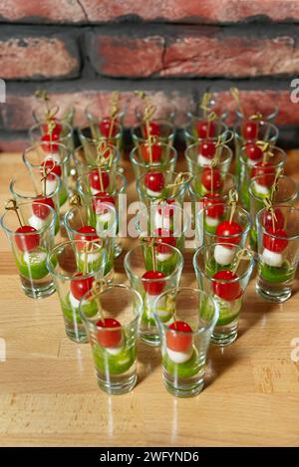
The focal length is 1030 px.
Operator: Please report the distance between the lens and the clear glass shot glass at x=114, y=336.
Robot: 31 inches
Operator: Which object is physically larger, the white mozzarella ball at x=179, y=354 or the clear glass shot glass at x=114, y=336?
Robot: the clear glass shot glass
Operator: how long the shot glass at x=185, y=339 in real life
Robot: 3 inches
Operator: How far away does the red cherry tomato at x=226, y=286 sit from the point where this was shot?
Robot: 32 inches
